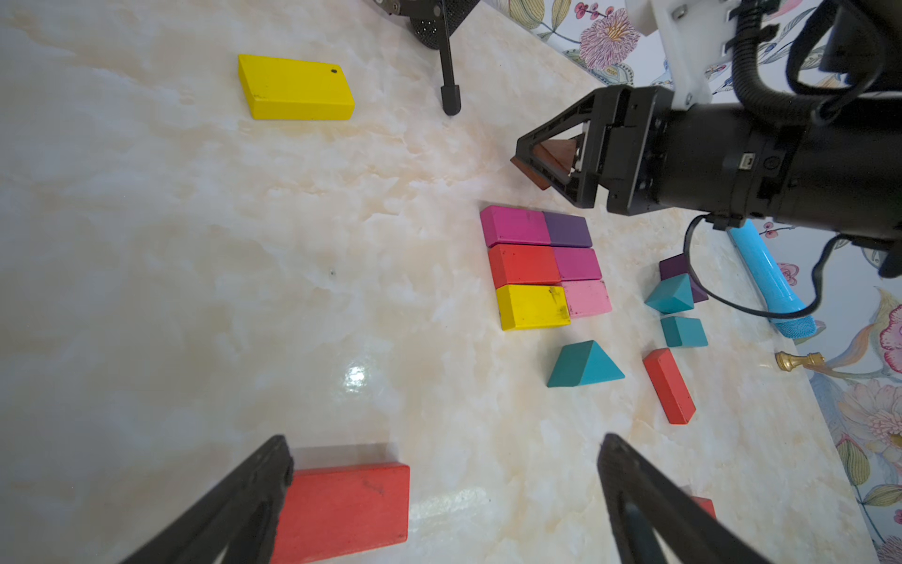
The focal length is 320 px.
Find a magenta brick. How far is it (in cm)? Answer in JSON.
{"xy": [515, 226], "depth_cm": 25.2}
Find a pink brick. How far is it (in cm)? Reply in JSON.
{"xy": [584, 292], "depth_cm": 27.1}
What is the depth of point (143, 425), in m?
0.12
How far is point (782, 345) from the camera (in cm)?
52.9
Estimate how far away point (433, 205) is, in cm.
23.5
